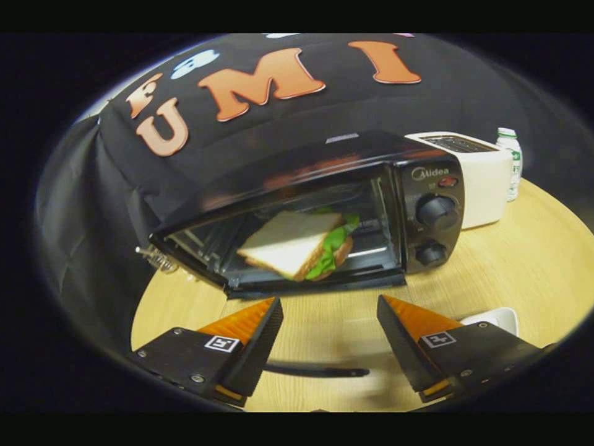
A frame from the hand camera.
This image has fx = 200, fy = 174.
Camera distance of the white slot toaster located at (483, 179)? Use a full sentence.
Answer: The depth of the white slot toaster located at (483, 179) is 0.177m.
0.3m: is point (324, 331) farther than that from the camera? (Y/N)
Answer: N
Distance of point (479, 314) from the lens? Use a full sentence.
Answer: From the look of it, point (479, 314) is 0.128m from the camera.
